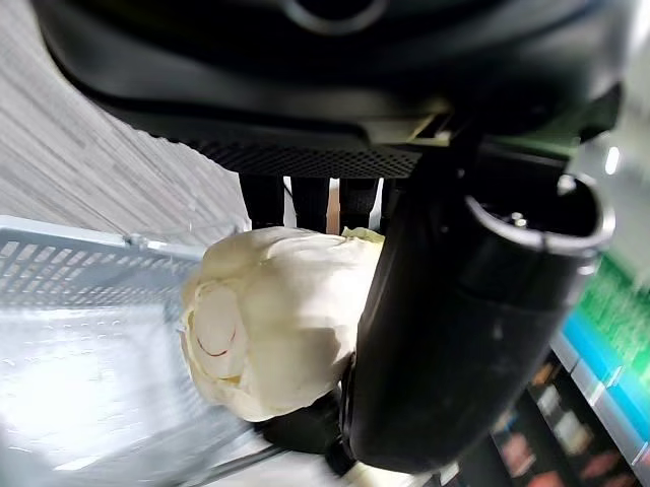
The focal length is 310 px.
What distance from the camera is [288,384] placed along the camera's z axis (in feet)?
0.28

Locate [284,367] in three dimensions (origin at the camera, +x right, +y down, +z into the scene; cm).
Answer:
(-1.6, 3.1, 8.6)

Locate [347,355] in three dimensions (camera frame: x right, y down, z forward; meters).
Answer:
(0.002, 0.027, 0.086)

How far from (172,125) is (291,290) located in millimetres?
48

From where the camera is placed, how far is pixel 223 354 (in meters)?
0.09

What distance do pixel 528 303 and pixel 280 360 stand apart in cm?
6.4

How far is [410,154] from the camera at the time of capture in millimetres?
63

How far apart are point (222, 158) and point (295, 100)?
36mm

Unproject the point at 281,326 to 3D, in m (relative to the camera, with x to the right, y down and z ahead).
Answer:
(-0.017, 0.019, 0.085)

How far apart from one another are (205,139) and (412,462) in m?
0.09

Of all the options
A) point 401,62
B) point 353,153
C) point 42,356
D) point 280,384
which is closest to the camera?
point 401,62

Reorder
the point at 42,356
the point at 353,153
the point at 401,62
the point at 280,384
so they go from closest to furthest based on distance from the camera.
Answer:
the point at 401,62, the point at 353,153, the point at 280,384, the point at 42,356

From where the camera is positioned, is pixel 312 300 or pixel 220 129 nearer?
pixel 220 129

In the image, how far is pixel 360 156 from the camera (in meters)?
0.07

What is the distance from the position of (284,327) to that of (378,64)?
66 mm

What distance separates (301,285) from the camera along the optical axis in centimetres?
8.7

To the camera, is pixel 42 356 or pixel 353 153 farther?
pixel 42 356

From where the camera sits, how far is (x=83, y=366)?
0.39 metres

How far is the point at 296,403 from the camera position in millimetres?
90

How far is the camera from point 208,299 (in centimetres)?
9.7

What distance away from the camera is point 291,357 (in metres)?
0.09

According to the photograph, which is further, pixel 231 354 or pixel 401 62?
pixel 231 354

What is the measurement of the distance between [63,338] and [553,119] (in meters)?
0.51
